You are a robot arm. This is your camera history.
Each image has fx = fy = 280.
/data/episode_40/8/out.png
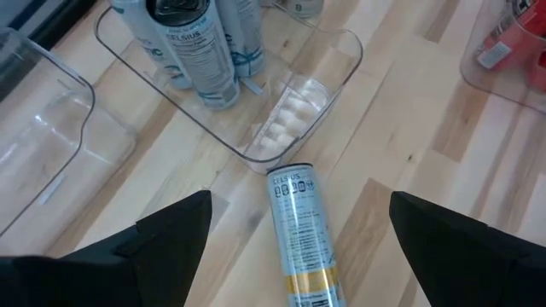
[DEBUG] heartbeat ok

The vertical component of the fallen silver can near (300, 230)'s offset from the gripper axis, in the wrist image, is 11.3 centimetres down.
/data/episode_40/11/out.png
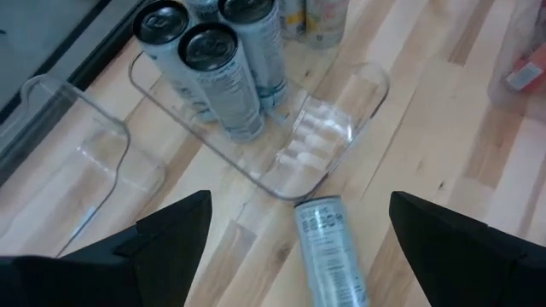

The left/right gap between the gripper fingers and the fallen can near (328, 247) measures 4.4 centimetres right.
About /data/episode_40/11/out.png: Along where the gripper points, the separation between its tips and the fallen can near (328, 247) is 13.7 centimetres.
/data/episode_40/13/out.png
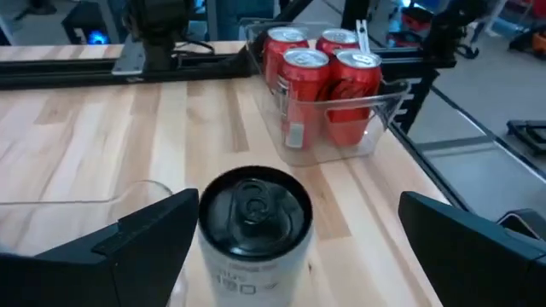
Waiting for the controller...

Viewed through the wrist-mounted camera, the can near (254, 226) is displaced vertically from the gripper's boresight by 1.8 centimetres down.
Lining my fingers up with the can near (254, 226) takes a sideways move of 2.0 centimetres left.
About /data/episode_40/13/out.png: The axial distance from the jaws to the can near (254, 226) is 1.1 centimetres.
